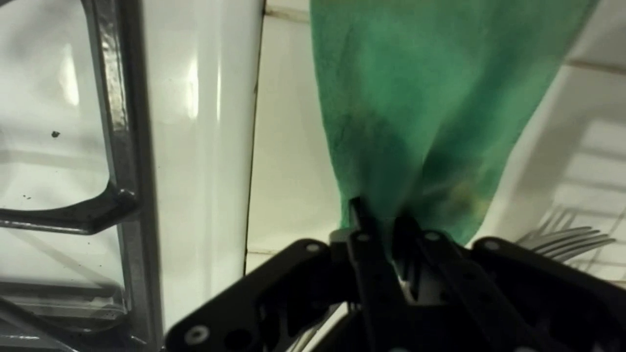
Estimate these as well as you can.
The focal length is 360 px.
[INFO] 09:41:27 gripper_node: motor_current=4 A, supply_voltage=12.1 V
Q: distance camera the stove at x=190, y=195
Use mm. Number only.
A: 167
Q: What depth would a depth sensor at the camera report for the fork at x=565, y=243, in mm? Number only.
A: 187
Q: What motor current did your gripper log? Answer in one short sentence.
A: The logged motor current was 4 A.
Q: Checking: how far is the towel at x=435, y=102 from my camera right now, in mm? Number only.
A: 140
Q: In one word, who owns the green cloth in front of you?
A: Unknown
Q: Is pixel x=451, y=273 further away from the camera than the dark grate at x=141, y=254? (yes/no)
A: No.
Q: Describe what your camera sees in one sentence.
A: My black gripper is at a green cloth on a white tiled surface, with a fork to the right and a white stove with a dark grate to the left.
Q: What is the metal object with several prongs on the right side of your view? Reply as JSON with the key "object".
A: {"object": "fork"}
